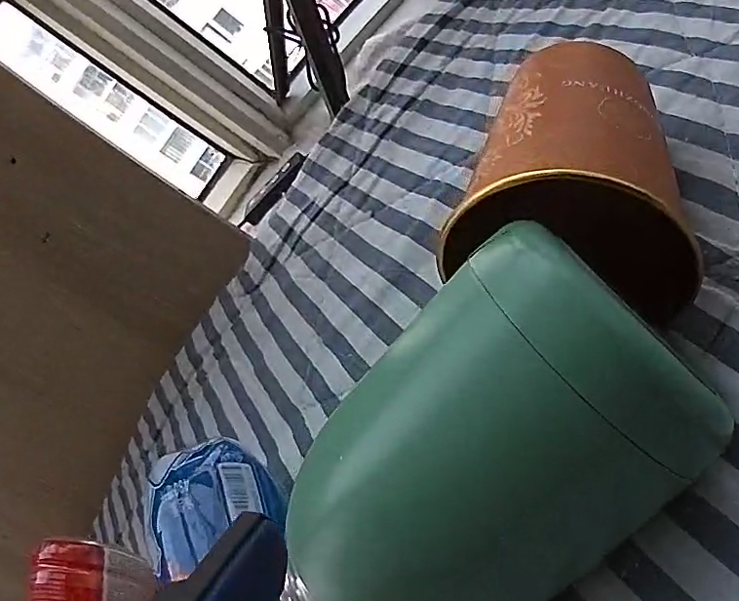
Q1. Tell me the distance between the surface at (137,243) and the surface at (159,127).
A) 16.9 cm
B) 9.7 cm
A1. A)

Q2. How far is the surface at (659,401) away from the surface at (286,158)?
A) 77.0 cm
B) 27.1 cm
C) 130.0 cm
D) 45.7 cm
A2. D)

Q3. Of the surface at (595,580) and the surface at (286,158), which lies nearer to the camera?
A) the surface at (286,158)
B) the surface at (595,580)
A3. B)

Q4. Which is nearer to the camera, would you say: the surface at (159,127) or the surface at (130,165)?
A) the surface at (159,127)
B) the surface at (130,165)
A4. B)

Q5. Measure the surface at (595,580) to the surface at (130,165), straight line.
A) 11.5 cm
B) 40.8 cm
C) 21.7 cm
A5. B)

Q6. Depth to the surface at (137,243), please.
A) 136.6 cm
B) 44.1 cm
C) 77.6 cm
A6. B)

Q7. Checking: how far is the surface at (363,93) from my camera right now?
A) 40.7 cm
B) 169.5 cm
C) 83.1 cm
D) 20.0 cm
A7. A)

